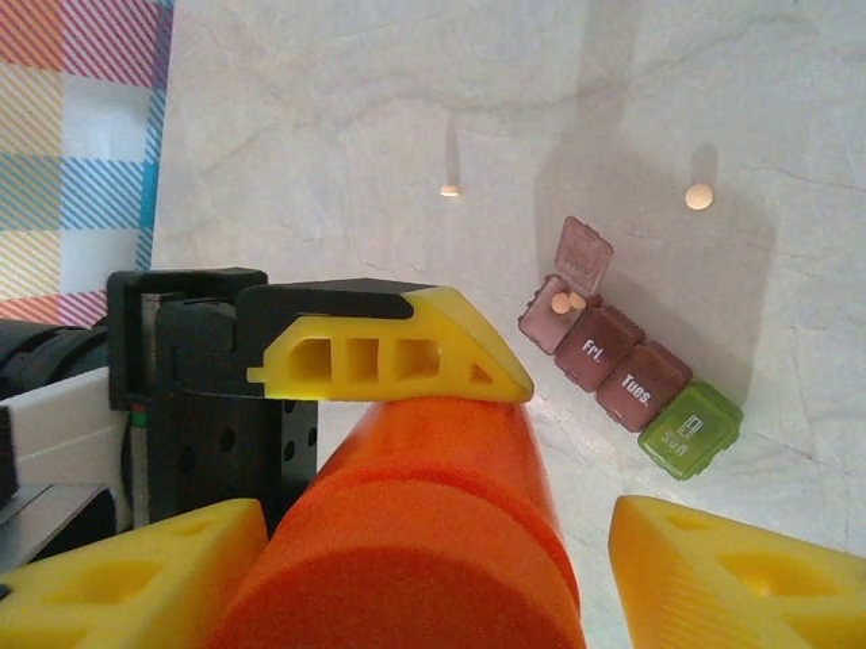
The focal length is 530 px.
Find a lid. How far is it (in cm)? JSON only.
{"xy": [585, 253], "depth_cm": 24.8}
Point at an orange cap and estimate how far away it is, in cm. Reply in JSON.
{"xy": [420, 544], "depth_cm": 6.1}
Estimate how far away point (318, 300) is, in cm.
11.9
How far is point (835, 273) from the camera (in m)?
0.217
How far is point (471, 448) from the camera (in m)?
0.091
